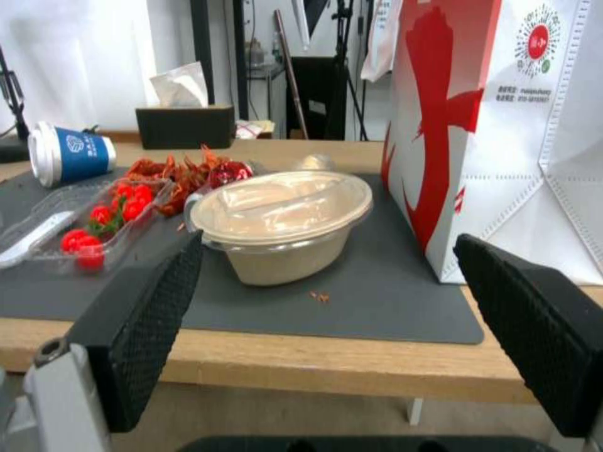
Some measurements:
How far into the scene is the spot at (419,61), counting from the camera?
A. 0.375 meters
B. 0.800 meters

A

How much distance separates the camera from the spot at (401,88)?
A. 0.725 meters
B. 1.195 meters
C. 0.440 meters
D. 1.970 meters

C

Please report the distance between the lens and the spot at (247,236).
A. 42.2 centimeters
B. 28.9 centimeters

B

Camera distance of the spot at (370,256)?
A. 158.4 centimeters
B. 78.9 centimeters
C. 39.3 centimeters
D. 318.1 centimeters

C

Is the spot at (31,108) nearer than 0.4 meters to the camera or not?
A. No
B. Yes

A

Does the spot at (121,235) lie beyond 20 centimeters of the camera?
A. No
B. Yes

B

